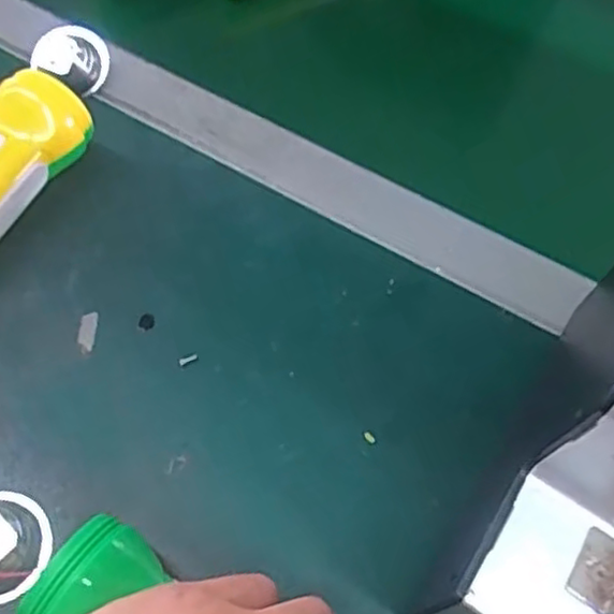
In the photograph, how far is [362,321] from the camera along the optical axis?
376 mm

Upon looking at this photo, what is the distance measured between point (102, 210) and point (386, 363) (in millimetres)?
172

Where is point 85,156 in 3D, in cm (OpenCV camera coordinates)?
(-12.3, -8.4, 39.7)

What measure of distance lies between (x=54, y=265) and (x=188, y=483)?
133 millimetres

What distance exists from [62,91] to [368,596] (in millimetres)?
285

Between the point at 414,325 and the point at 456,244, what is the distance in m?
0.057

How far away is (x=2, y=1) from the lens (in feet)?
1.488

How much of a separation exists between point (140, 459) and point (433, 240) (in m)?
0.193

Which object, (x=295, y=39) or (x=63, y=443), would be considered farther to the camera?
(x=295, y=39)

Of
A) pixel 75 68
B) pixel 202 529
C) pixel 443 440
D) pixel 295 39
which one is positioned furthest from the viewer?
pixel 295 39

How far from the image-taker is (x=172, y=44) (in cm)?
54.6

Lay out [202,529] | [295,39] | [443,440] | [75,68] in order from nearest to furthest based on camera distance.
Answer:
[202,529]
[443,440]
[75,68]
[295,39]

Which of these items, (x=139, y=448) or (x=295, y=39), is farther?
(x=295, y=39)

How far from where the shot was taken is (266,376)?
0.357 meters

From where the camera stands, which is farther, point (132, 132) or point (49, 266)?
point (132, 132)

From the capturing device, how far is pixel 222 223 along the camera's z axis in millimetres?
395

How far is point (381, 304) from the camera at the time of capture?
0.383 metres

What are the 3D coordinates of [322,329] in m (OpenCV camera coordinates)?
(0.008, 0.011, 0.372)

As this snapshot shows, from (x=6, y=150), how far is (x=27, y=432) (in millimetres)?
136

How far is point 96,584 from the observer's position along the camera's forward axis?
0.271 meters

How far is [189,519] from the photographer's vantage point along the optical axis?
32.2 cm

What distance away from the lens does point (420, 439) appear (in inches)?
13.89

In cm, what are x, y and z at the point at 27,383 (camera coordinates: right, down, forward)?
(-13.4, 3.7, 34.5)
